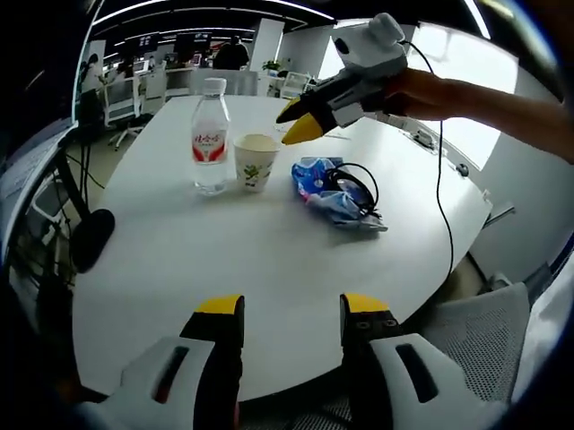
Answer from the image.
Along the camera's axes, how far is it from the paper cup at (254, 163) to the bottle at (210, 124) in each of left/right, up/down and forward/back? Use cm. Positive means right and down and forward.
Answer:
-4.7, -3.8, -6.2
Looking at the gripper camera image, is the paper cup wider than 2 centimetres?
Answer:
Yep.
